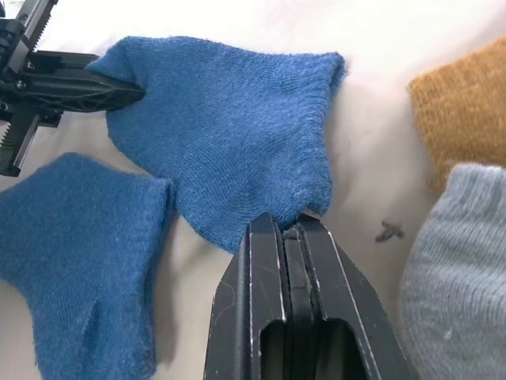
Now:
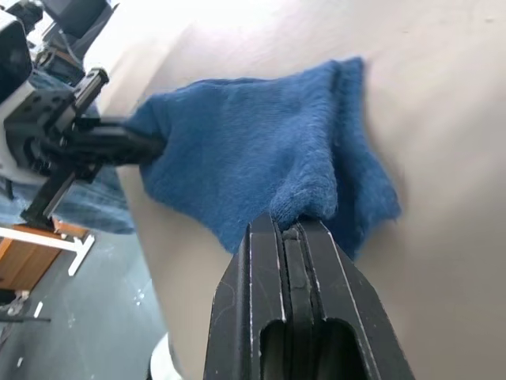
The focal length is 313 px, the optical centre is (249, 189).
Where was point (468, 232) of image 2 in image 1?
hidden
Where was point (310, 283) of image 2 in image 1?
on the gripper
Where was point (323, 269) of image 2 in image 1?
on the gripper
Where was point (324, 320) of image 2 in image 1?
on the gripper
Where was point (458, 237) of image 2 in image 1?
hidden
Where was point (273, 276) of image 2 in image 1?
on the gripper
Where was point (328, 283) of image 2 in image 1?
on the gripper
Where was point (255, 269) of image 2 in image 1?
on the gripper
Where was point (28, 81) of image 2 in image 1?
out of view
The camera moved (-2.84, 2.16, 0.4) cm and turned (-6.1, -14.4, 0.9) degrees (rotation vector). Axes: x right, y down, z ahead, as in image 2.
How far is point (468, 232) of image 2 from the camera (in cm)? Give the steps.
In image 1: hidden, so can't triangulate
Depth by eye ≈ 9.6 cm
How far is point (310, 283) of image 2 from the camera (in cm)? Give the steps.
In image 1: it moves with the camera, so can't triangulate
Depth by eye ≈ 6.4 cm
